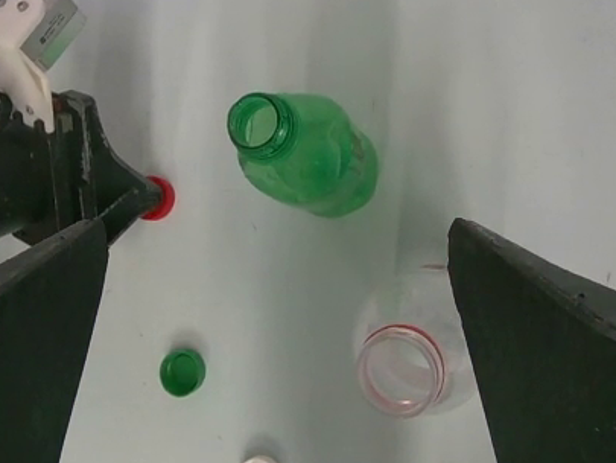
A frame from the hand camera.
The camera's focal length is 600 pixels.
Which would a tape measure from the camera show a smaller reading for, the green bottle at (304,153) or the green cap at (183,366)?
the green bottle
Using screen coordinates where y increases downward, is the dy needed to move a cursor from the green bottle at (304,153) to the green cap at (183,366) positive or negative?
positive
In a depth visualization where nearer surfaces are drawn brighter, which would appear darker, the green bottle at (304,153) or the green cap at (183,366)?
the green cap
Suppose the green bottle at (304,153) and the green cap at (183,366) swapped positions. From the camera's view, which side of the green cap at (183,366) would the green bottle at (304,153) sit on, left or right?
left
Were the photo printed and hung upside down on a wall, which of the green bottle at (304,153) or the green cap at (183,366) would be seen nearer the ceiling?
the green cap
